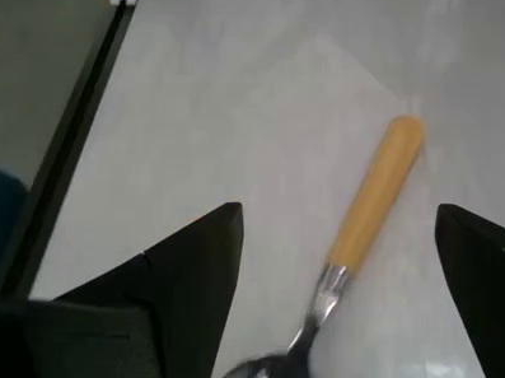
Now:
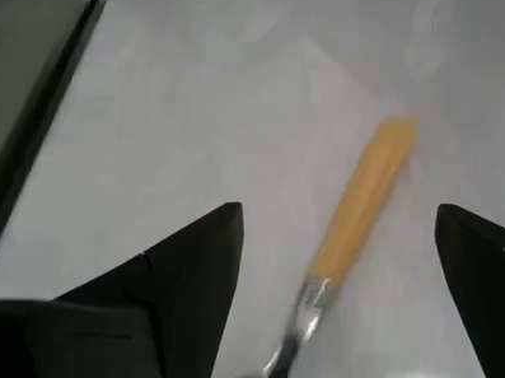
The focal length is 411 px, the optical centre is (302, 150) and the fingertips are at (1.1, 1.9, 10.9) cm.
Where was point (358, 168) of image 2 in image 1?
[373, 162]
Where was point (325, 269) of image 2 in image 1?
[341, 256]
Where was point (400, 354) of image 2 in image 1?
[415, 339]
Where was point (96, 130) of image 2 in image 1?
[129, 130]
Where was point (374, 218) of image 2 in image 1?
[387, 210]
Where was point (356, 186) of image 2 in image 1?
[370, 181]
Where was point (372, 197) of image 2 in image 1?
[384, 191]
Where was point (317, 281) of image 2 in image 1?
[335, 268]
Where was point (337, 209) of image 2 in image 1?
[353, 201]
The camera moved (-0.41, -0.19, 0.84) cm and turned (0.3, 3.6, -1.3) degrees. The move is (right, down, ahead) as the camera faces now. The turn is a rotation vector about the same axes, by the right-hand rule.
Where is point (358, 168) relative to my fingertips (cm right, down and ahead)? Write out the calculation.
Match in image 1: (373, 162)
Lens distortion: small, but the point shifts too little to triangulate reliably
Depth by eye ≈ 19.4 cm
Right of the camera = (x - centre x) * depth / focal length = (358 - 302) * 19.4 / 411 = 2.6 cm
Down from the camera = (y - centre y) * depth / focal length = (168 - 150) * 19.4 / 411 = 0.8 cm
Offset = (right, down, depth) - fingertips = (2.6, 0.8, 19.4) - (1.1, 1.9, 10.9) = (1.5, -1.1, 8.5) cm
If I closed now, would that point be between the fingertips? no
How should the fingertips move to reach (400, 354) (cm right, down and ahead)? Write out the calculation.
Match in image 1: (415, 339)
Lens distortion: small
With the camera's turn undone = (415, 339) rotated by (-0.3, -3.6, 1.3) degrees = (384, 341)
Disparity in x = 384 - 400 = -16 px
Pixels from centre = 384 - 302 = 82 px
Depth = (focal length * move right - pixels from centre * move ahead) / disparity = (411 * (-0.41) - 82 * 0.84) / (-16) = (-168.51 - 68.88) / (-16) = -237.39 / (-16) = 14.8 cm
Right of the camera = (x - centre x) * depth / focal length = (400 - 302) * 14.8 / 411 = 3.5 cm
Down from the camera = (y - centre y) * depth / focal length = (354 - 150) * 14.8 / 411 = 7.3 cm
Offset = (right, down, depth) - fingertips = (3.5, 7.3, 14.8) - (1.1, 1.9, 10.9) = (2.4, 5.4, 3.9) cm
If I closed now, would that point be between the fingertips? no
